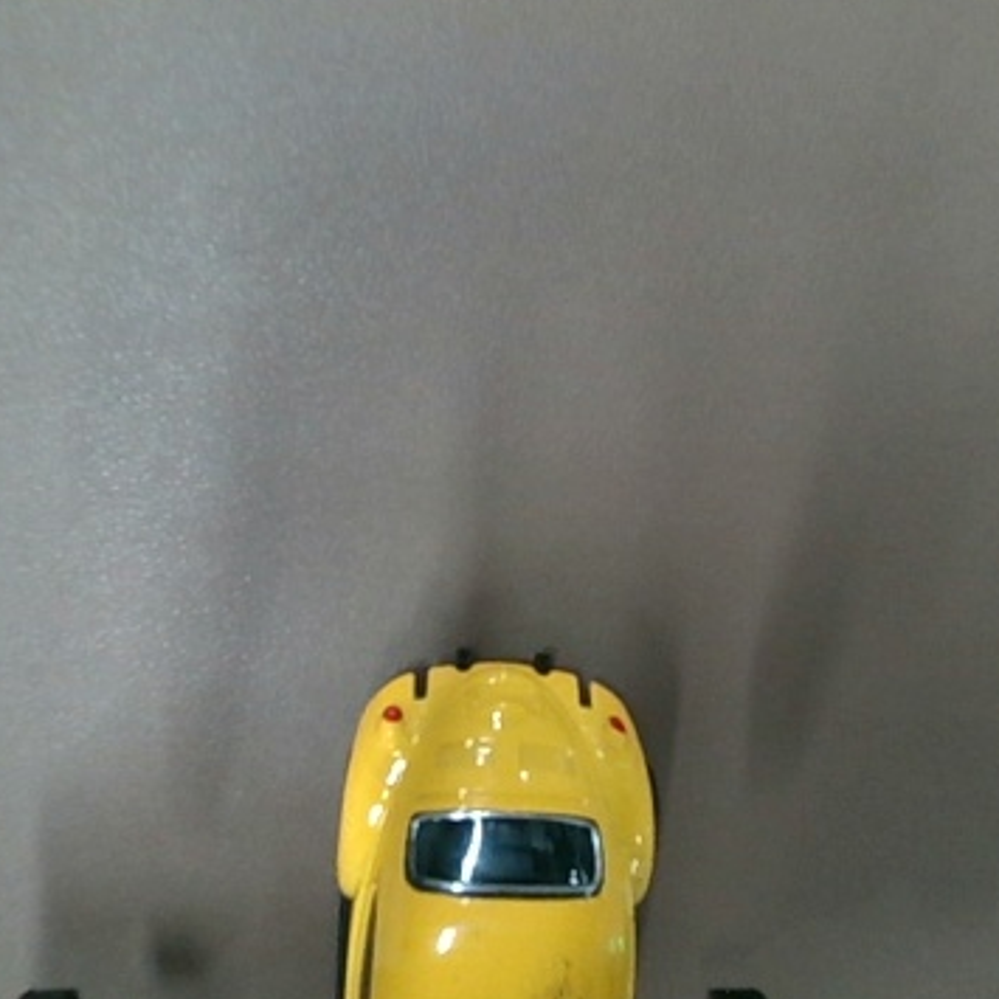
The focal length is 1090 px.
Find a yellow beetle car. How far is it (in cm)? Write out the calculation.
Location: (496, 834)
Opposite edges: (341, 954), (633, 970)
Size in the image = sqrt((633 - 341)^2 + (970 - 954)^2) = 292 px
Actual size ≈ 4.1 cm
Distance from the camera = focal length * actual size / size in the image = 1090 * 4.1 / 292 = 15.3 cm
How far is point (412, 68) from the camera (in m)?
0.158
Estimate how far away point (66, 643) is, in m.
0.169
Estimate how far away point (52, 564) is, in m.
0.167
